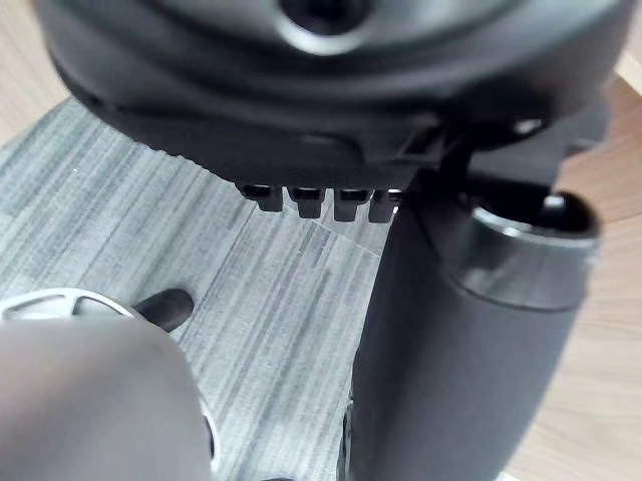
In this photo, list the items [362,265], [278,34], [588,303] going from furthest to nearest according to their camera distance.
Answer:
[362,265], [588,303], [278,34]

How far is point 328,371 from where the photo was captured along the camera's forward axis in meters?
0.596

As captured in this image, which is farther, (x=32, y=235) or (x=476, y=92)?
(x=32, y=235)

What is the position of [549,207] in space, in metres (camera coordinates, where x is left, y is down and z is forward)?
(-0.033, -0.007, 0.045)

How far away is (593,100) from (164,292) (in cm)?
58.4

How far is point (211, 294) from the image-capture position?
0.554 metres

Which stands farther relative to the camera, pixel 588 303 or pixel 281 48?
pixel 588 303

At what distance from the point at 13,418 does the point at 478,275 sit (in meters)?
0.166

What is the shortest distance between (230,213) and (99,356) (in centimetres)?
45.7

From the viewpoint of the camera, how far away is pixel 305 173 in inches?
2.43

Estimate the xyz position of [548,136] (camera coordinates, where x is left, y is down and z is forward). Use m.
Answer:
(-0.031, -0.017, 0.043)

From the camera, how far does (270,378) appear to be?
562mm

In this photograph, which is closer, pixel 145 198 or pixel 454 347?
pixel 454 347

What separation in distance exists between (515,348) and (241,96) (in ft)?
0.172

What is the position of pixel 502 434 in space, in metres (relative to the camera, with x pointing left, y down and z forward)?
(-0.027, 0.029, 0.048)

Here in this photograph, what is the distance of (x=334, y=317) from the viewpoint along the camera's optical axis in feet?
2.025

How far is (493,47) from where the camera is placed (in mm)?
35

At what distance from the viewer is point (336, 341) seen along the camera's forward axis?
2.002 ft

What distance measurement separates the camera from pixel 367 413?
0.200ft

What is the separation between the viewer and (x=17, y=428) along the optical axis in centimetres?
10.6

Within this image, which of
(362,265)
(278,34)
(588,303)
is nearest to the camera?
(278,34)

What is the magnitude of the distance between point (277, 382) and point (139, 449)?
44.8 centimetres

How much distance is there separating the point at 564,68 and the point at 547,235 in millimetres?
21
